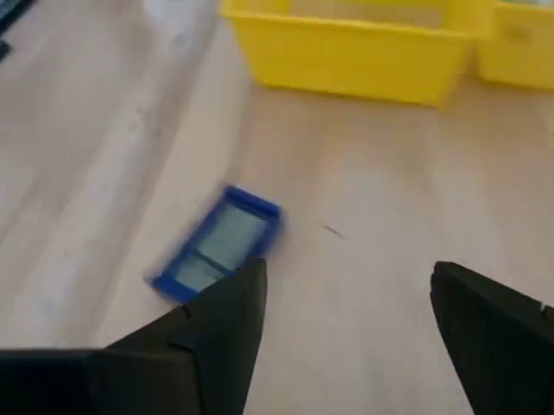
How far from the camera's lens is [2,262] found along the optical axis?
0.651 feet

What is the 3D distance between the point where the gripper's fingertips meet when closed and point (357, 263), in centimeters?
7.2

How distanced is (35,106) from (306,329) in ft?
0.797

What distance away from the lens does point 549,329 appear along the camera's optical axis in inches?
2.36

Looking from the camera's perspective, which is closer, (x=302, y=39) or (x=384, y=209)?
(x=384, y=209)

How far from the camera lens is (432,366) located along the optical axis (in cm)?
14.6

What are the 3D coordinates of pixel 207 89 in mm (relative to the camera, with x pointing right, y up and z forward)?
(-48, 83, 267)

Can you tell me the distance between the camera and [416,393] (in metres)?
0.141

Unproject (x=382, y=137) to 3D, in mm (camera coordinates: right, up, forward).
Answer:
(65, 43, 223)

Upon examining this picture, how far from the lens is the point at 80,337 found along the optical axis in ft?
0.560

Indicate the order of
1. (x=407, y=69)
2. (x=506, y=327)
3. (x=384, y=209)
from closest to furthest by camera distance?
(x=506, y=327), (x=384, y=209), (x=407, y=69)

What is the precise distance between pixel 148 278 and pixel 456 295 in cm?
14.4

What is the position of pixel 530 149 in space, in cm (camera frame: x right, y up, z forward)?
(15.0, 3.5, 20.7)

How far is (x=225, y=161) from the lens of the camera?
0.224 metres

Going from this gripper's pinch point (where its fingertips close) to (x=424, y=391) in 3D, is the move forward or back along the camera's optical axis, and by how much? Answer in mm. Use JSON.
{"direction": "forward", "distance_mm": 34}

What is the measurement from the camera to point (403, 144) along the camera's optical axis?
219mm

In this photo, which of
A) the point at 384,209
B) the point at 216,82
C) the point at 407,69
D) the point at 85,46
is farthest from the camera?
the point at 85,46

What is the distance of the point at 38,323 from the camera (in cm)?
17.7

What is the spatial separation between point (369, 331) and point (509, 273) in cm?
7.3

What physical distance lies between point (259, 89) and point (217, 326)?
21.9 cm

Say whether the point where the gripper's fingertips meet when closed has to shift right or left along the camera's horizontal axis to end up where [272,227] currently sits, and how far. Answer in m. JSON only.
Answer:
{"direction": "left", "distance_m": 0.022}

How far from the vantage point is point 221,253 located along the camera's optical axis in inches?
6.86

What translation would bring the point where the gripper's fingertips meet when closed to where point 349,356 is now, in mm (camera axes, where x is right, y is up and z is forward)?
(9, -43, 45)

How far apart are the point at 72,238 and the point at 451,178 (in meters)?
0.206

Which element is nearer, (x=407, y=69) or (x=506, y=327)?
(x=506, y=327)

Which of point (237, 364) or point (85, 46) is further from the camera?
point (85, 46)

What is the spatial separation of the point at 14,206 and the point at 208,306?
7.70 inches
